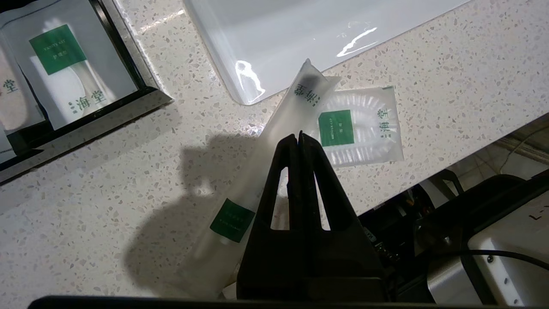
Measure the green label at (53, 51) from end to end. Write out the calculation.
Real span ≈ 2.9 cm
Opposite edges: (39, 59), (76, 40)
Span in the image = sqrt((76 - 39)^2 + (59 - 40)^2) = 42 px
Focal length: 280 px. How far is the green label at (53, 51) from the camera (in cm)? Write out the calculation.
Depth = focal length * real span / span in the image = 280 * 2.9 / 42 = 19.3 cm
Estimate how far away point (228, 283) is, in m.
0.236
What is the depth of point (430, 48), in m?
0.263
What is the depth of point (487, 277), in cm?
31.5
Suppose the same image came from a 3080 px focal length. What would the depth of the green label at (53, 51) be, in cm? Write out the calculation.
Depth = focal length * real span / span in the image = 3080 * 2.9 / 42 = 212.7 cm
